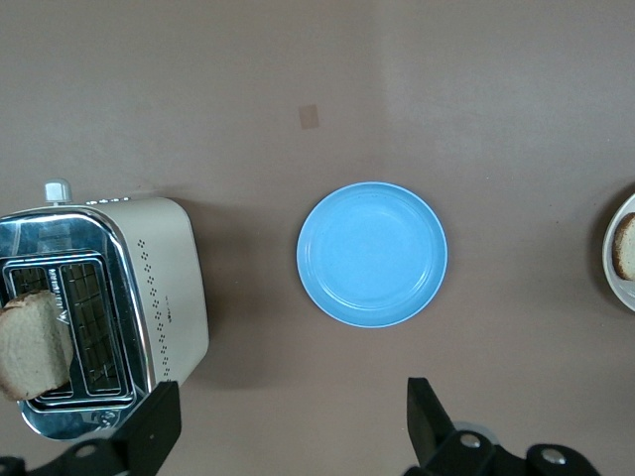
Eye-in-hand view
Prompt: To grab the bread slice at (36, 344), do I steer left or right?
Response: Left

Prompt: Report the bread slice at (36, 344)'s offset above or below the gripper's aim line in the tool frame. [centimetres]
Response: Down: 5.8 cm

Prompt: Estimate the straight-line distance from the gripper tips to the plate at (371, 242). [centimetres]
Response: 37.3 cm

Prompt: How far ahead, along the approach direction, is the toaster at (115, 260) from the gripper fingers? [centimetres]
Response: 20.6 cm

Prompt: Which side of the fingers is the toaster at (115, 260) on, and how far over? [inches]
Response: Left: 7.4 in

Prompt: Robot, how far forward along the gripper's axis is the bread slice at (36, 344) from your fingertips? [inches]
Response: 8.2 in

